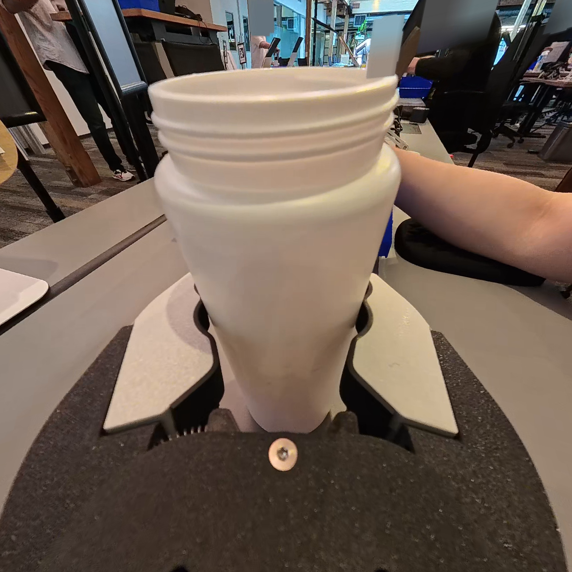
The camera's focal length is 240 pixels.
[INFO] the white bottle near x=275, y=235 z-depth: 56 millimetres
[INFO] the surface at x=309, y=269 z-depth: 64 millimetres
[INFO] the bench near x=93, y=309 z-depth: 273 millimetres
[INFO] the surface at x=114, y=166 z-depth: 2548 millimetres
[INFO] the surface at x=316, y=43 z-depth: 4284 millimetres
[INFO] the surface at x=560, y=505 z-depth: 152 millimetres
[INFO] more remote of the surface at x=534, y=87 and the surface at x=500, y=305: The surface at x=534, y=87
[INFO] the surface at x=563, y=281 distance to camera: 278 millimetres
